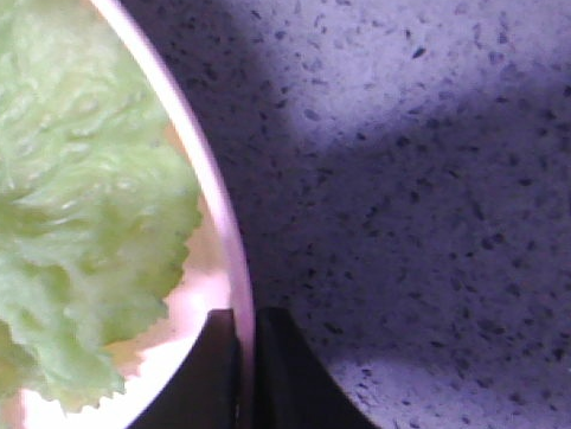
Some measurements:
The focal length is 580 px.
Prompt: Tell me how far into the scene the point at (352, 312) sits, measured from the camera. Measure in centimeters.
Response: 13.3 cm

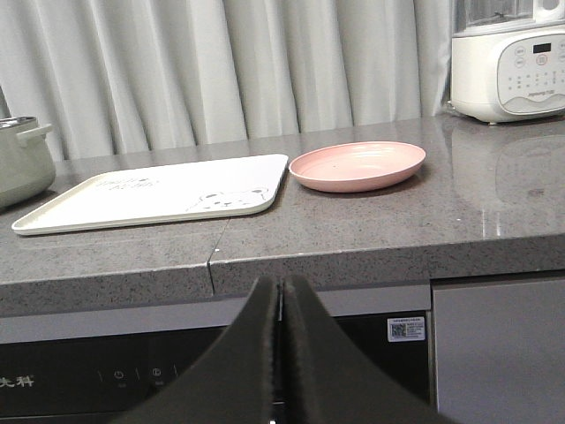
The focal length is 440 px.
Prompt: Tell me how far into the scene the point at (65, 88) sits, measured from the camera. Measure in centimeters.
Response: 105.5 cm

